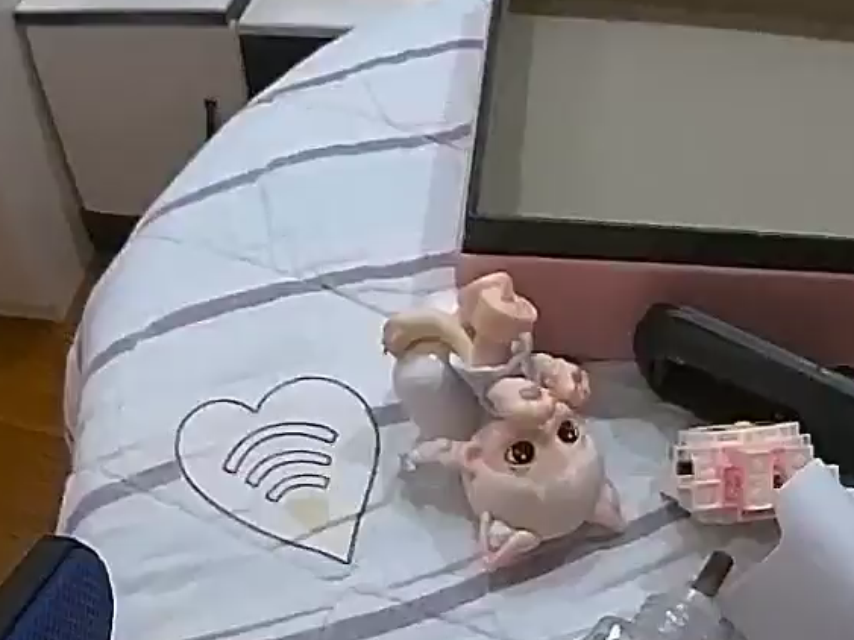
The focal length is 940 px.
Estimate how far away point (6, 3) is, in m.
1.016
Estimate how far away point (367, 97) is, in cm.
41.4
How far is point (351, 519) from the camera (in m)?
0.271
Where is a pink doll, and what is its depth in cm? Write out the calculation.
Position in the image: (533, 470)
Edge pixels: (474, 511), (589, 435)
Apparent span = √((589 − 474)² + (511 − 435)²) = 138 px
Physical span ≈ 3.9 cm
Depth = focal length × physical span / apparent span = 940 × 3.9 / 138 = 26.6 cm
